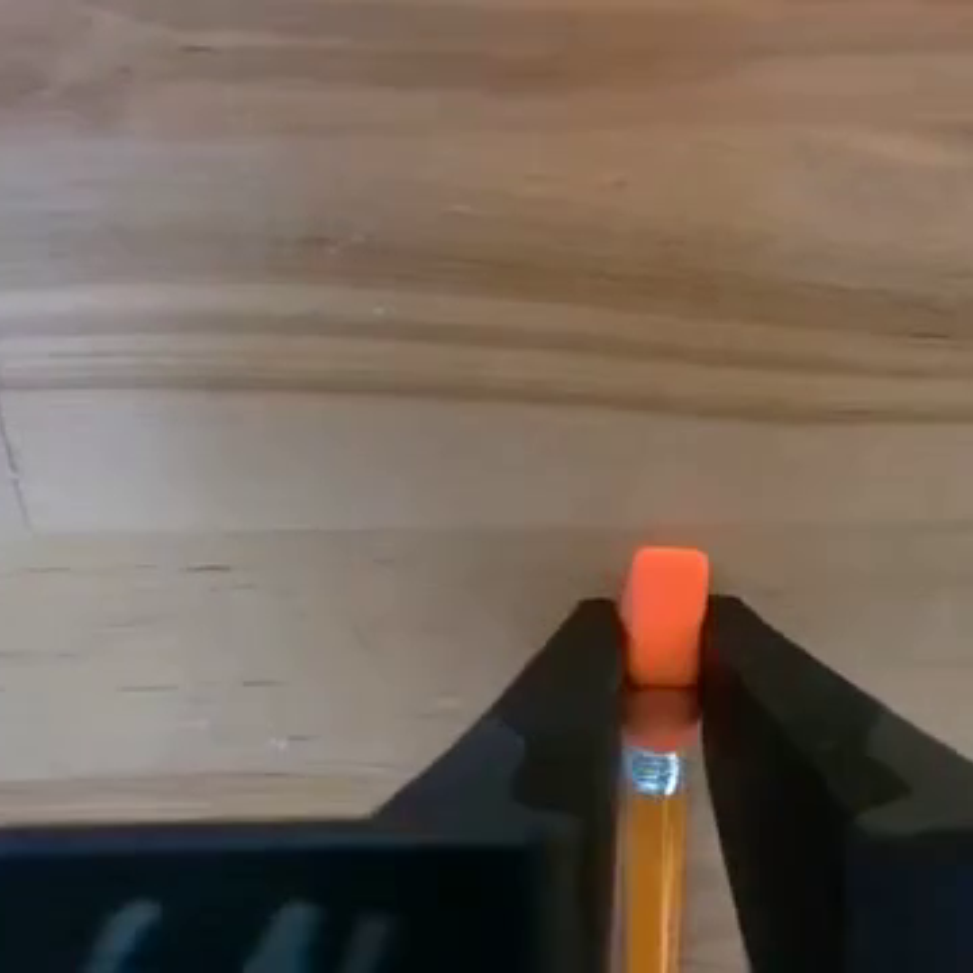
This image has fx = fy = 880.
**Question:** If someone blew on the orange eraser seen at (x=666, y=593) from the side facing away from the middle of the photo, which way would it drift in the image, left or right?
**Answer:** Left

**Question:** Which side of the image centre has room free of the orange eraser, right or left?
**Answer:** Left

